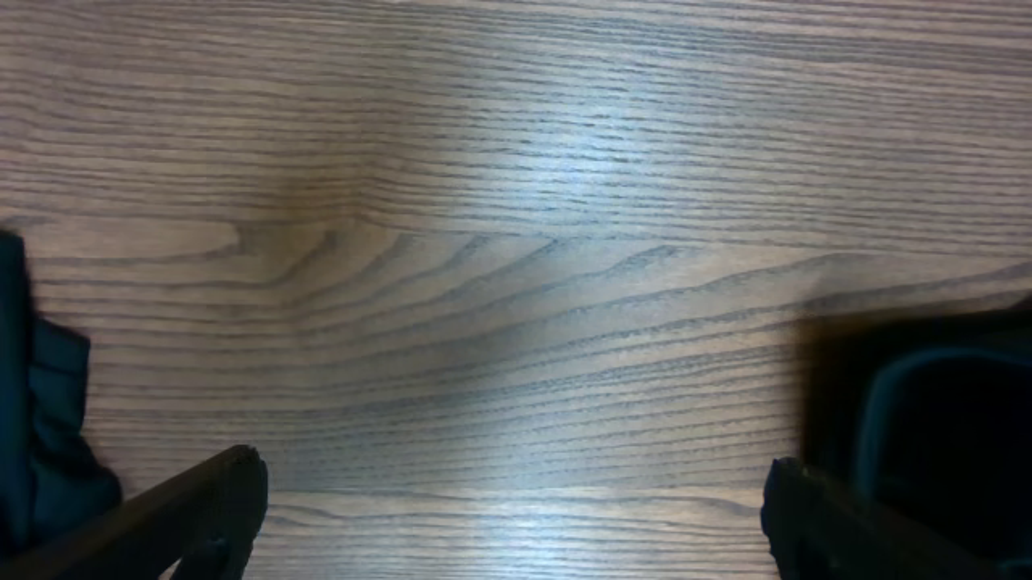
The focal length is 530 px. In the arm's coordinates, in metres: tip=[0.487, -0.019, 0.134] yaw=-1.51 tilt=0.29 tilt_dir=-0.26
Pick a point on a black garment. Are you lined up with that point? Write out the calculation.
Black garment: pixel (58, 490)
Where the gripper would land: (486, 312)
Offset right in the image ≈ -0.179 m
Offset up in the image ≈ -0.073 m
Image right, in the arm's axes = (cos(yaw), sin(yaw)) = (cos(-1.51), sin(-1.51)) = (0.061, -0.998)
Image up, in the arm's axes = (-sin(yaw), cos(yaw)) = (0.998, 0.061)
Move = offset right × image right + offset up × image up = -0.179 × (0.061, -0.998) + (-0.073) × (0.998, 0.061) = (-0.084, 0.174) m
New position = tip + move = (0.487, -0.019) + (-0.084, 0.174) = (0.403, 0.155) m
Distance to move = √((-0.084)² + 0.174²) = 0.193 m
Lined up (within 0.02 m)? 0.193 ≥ 0.02, so no
